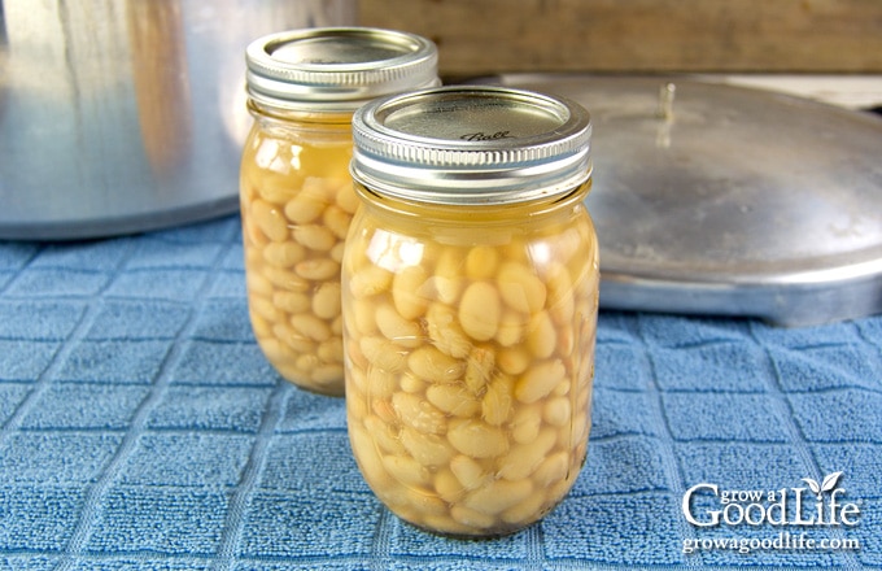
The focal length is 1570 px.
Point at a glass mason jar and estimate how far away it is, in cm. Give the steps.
Location: (471, 305)
Edges: (467, 535), (471, 87)
Size in the image = √((471 - 467)² + (535 - 87)²) = 448 px
True size ≈ 13.8 cm
Distance from the camera = focal length × true size / size in the image = 1570 × 13.8 / 448 = 48.4 cm
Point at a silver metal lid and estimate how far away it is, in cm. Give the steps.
Location: (471, 145)
Edges: (357, 145), (588, 145)
Size in the image = 588 - 357 = 231 px
True size ≈ 6.9 cm
Distance from the camera = focal length × true size / size in the image = 1570 × 6.9 / 231 = 46.9 cm
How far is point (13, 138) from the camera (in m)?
0.686
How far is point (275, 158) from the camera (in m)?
0.556
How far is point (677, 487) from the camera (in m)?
0.532
